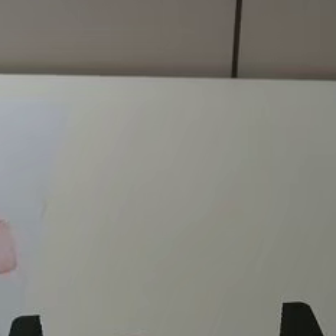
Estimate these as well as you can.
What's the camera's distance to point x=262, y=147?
Close to 39.3 cm.
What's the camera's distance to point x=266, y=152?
Close to 39.1 cm.
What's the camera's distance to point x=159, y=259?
Close to 32.0 cm.
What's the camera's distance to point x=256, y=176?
Close to 37.2 cm.
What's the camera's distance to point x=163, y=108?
Close to 42.3 cm.
